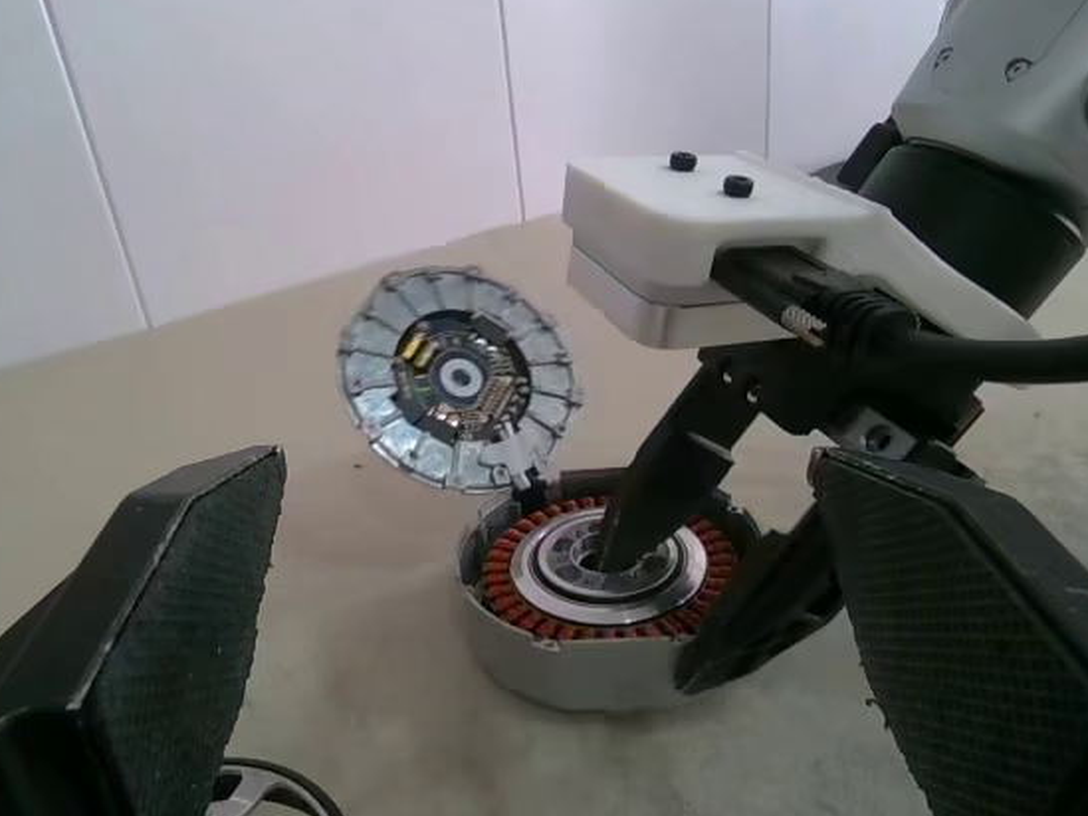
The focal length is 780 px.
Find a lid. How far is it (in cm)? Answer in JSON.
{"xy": [462, 389], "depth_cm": 24.5}
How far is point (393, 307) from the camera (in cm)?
23.0
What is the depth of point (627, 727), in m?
0.205
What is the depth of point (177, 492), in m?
0.078
